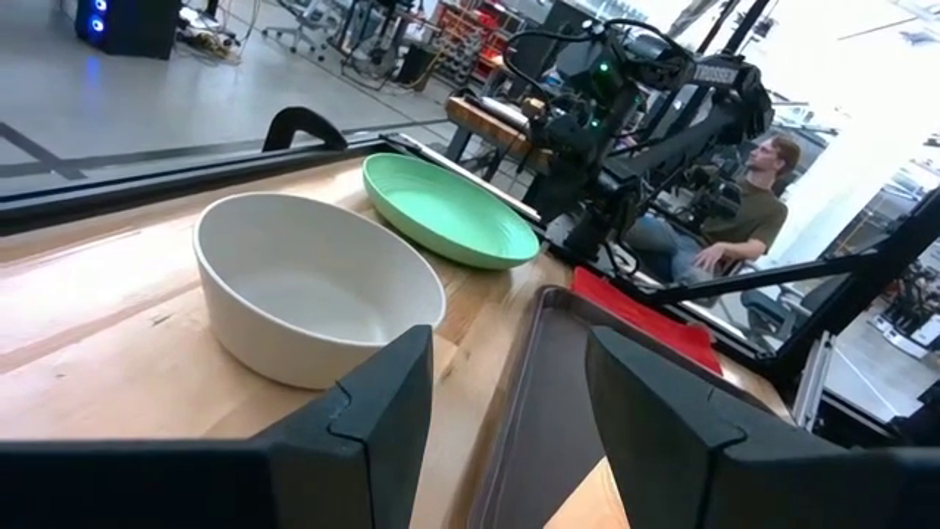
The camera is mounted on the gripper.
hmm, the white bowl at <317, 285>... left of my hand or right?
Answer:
left
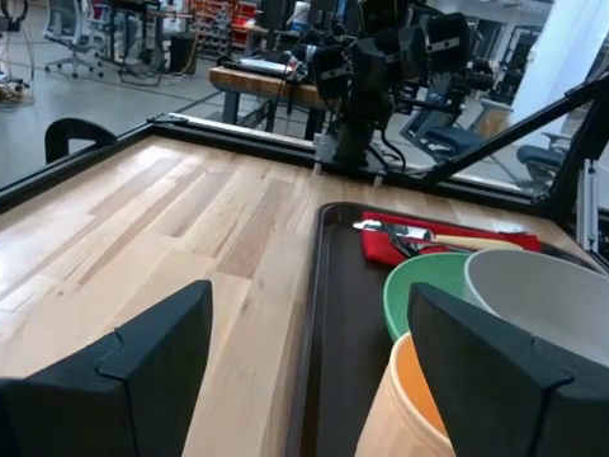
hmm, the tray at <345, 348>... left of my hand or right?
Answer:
right
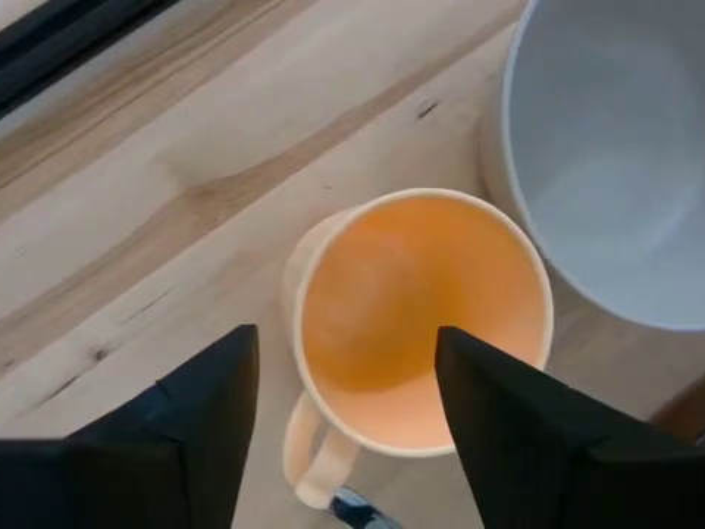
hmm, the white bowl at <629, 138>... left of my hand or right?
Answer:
right
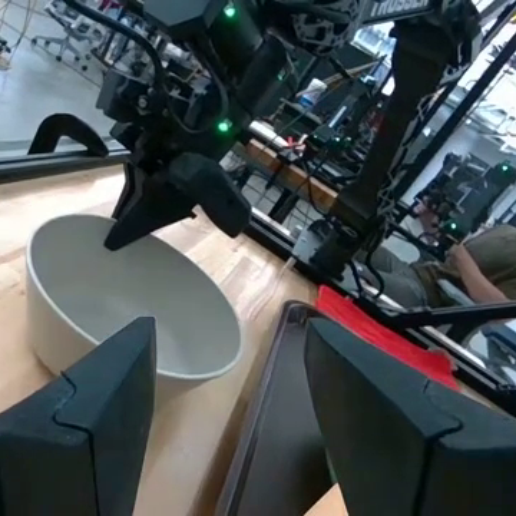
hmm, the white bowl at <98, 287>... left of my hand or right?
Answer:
left
